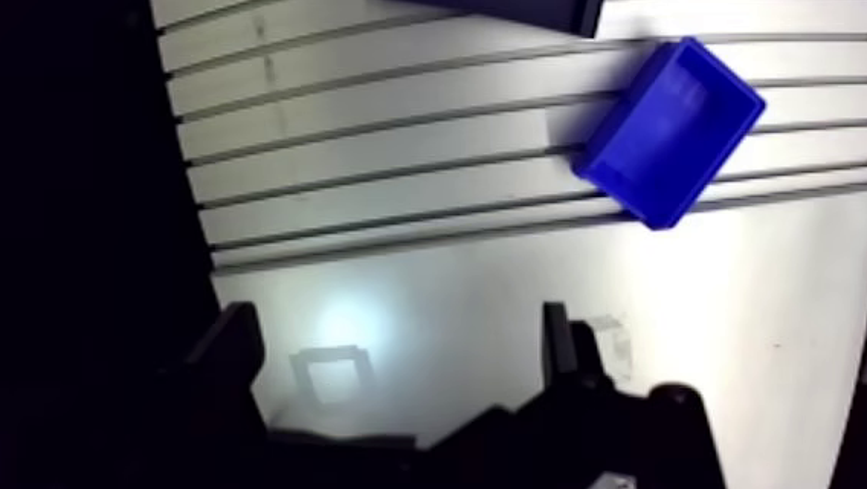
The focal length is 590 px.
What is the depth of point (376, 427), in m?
0.69
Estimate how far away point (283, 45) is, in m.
0.54
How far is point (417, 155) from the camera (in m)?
0.58
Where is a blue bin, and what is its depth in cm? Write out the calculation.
Position in the image: (681, 119)
Edges: (622, 96), (719, 169)
Apparent size = sqrt((719 - 622)^2 + (169 - 96)^2) = 121 px
Real size: about 11.3 cm
Depth = focal length * real size / apparent size = 590 * 11.3 / 121 = 55.1 cm
